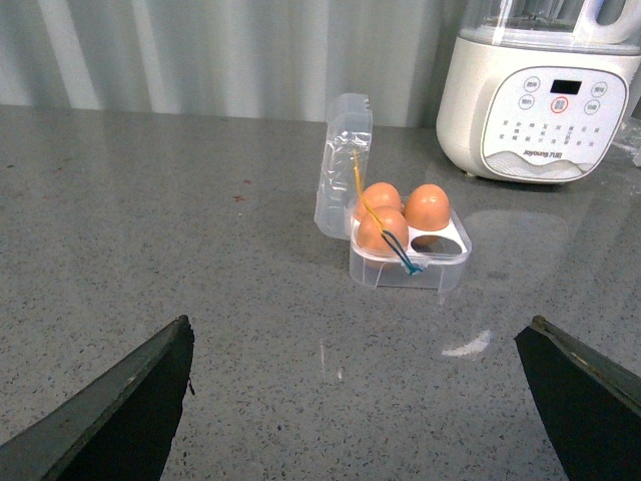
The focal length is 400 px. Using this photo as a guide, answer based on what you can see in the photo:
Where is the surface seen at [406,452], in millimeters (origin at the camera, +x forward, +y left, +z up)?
(209, -45, -108)

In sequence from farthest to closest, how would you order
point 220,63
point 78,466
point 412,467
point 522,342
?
point 220,63 → point 412,467 → point 522,342 → point 78,466

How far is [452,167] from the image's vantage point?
58.7cm

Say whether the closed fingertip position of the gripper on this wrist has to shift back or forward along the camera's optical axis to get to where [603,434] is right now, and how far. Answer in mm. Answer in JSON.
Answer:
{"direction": "back", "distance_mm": 26}

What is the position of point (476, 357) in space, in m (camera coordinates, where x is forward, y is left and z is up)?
(0.269, -0.106, -0.075)

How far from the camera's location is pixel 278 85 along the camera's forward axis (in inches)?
28.32

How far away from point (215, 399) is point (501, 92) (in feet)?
1.423

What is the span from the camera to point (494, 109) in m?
0.460

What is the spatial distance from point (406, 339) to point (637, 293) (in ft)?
0.733

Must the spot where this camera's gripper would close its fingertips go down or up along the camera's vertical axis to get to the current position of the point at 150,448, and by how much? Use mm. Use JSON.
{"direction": "down", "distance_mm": 19}

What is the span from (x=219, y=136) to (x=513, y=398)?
0.586m

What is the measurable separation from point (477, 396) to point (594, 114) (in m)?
0.385

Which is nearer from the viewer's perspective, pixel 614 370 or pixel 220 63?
pixel 614 370

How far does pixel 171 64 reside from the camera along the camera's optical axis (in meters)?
0.705

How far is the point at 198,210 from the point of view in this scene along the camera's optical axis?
1.417 feet

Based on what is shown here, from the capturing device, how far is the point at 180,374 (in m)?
0.092

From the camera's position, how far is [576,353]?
3.28 inches

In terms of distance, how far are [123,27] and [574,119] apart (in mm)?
701

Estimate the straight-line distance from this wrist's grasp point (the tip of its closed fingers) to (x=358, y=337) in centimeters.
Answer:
18.4

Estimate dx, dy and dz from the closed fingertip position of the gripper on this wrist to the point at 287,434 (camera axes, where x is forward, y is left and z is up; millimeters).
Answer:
(113, 26, -80)

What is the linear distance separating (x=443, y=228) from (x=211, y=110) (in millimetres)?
555

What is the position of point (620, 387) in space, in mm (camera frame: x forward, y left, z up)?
(73, -56, -26)

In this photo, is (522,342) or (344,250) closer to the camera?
(522,342)

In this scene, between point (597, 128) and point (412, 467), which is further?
point (597, 128)

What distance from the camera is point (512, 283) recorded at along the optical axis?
347 millimetres

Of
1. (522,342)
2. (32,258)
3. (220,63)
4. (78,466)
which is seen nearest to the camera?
(78,466)

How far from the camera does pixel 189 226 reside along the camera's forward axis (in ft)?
1.324
